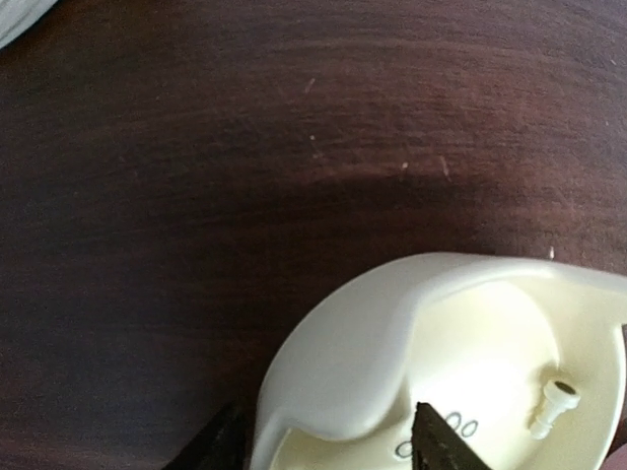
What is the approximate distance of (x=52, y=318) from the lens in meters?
0.093

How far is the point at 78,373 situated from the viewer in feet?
0.309

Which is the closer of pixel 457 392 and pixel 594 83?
pixel 457 392

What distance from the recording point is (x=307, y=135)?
102 mm

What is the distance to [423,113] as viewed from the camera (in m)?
0.106

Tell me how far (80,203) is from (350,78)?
97 millimetres

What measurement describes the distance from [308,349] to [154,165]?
0.071 meters

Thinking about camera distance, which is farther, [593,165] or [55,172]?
[593,165]

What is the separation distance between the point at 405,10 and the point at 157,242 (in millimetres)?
118

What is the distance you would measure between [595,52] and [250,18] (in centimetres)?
16.8

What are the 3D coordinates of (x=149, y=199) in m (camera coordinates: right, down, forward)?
(-0.051, -0.011, 0.097)

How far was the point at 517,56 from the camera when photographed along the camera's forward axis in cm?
11.0

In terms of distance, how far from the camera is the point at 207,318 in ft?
0.326

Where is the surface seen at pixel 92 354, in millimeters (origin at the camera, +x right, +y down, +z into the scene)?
(-75, 40, 95)

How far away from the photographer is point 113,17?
94 mm

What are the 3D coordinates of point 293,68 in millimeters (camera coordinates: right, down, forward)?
(-7, -53, 101)

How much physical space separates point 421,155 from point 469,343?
2.44 inches

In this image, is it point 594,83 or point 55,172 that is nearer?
point 55,172

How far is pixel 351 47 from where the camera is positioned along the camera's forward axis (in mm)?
103

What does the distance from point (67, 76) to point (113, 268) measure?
0.072 metres

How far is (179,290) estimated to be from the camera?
0.323 feet
